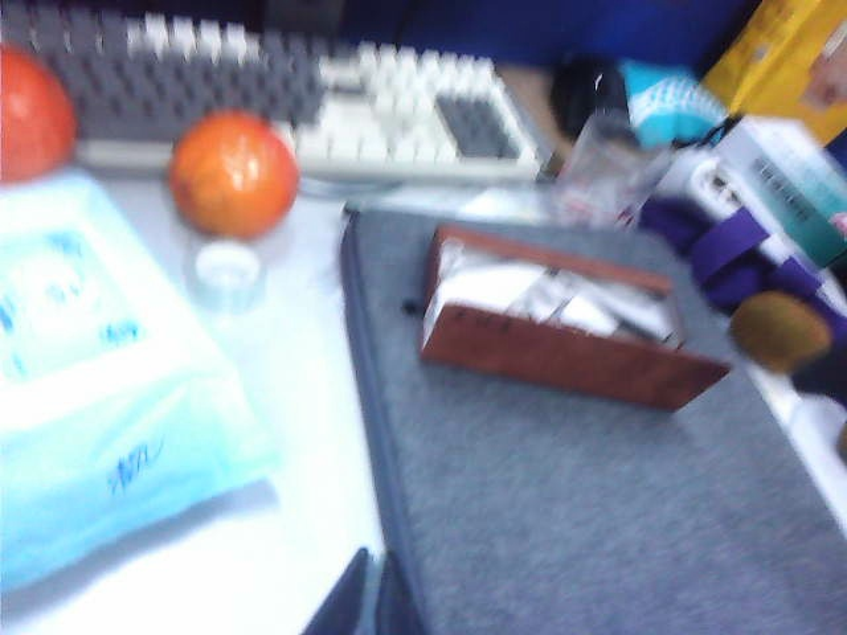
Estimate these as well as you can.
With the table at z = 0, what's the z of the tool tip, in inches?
Approx. 7.3 inches.

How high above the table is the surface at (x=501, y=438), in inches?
Approx. 0.9 inches.

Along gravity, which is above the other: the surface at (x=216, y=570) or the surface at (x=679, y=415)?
The surface at (x=679, y=415).

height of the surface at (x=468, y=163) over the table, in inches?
Approx. 1.0 inches.

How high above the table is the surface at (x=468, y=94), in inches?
Approx. 1.6 inches.

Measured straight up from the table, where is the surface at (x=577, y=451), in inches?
Approx. 1.0 inches.

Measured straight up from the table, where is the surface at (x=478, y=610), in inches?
Approx. 0.9 inches.

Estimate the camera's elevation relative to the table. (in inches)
Approx. 11.0 inches.

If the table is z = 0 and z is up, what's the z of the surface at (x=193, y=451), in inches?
Approx. 1.3 inches.

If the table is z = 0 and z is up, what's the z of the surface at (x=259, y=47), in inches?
Approx. 1.8 inches.

